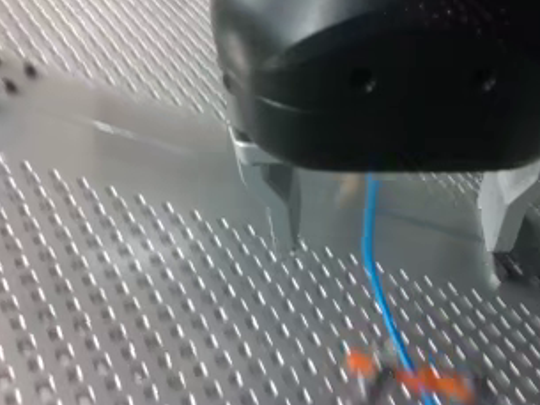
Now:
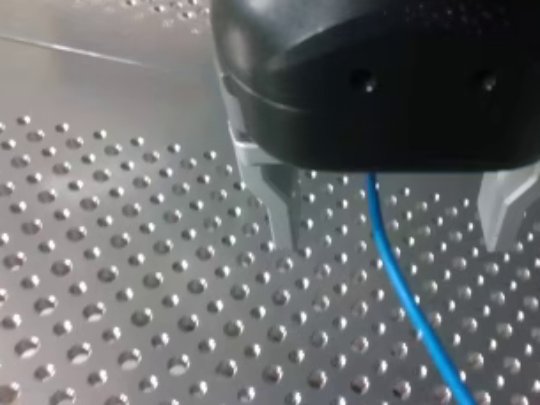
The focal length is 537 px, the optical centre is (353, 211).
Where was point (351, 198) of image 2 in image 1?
[358, 280]
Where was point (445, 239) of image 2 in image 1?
[433, 319]
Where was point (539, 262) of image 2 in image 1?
[511, 346]
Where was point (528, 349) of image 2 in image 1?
out of view
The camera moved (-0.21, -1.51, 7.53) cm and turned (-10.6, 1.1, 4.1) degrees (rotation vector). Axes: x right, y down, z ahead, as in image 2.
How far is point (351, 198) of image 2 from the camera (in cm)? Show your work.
Same point in image 1: (358, 280)
Lens distortion: small
Without the rotation = (358, 280) rotated by (10.6, -1.1, -4.1) degrees = (349, 180)
Shift in y = 180 - 198 = -18 px
Pixels from centre = 180 - 211 = -31 px
Depth = (focal length * move down - pixels from centre * move ahead) / shift = (537 * (-1.51) - (-31) * 7.53) / (-18) = (-810.87 - (-233.43)) / (-18) = -577.44 / (-18) = 32.1 cm
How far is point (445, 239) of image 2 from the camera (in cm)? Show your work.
Same point in image 1: (433, 319)
Lens distortion: small
Without the rotation = (433, 319) rotated by (10.6, -1.1, -4.1) degrees = (425, 213)
Shift in y = 213 - 239 = -26 px
Pixels from centre = 213 - 211 = 2 px
Depth = (focal length * move down - pixels from centre * move ahead) / shift = (537 * (-1.51) - 2 * 7.53) / (-26) = (-810.87 - 15.06) / (-26) = -825.93 / (-26) = 31.8 cm
